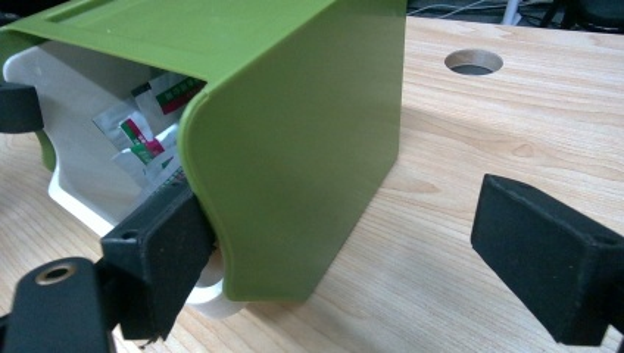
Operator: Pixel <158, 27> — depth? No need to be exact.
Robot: That's 12 centimetres.
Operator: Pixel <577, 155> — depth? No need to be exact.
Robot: That's 20 centimetres.
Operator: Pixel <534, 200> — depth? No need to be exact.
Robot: That's 7 centimetres.
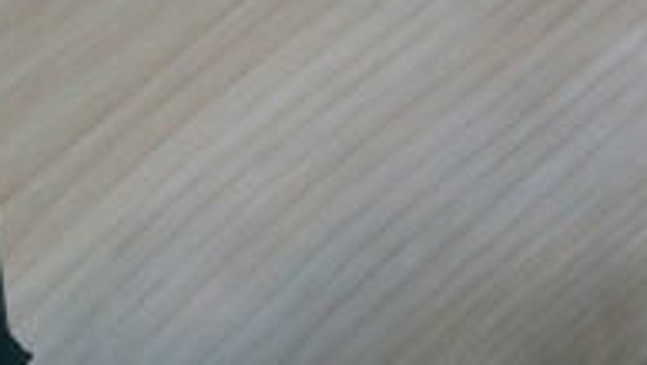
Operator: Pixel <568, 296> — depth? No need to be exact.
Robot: That's 12 centimetres.
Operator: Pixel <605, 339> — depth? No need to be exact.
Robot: That's 12 centimetres.
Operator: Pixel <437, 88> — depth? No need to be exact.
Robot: That's 14 centimetres.
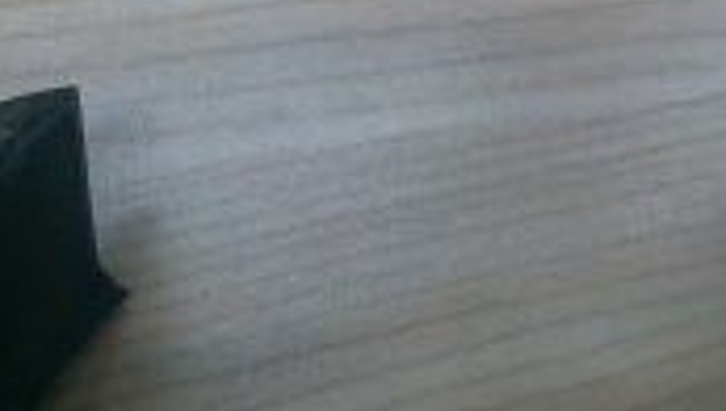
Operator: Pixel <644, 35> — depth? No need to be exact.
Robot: That's 11 centimetres.
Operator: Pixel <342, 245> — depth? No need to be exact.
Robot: That's 10 centimetres.
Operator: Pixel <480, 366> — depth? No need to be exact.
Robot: That's 10 centimetres.
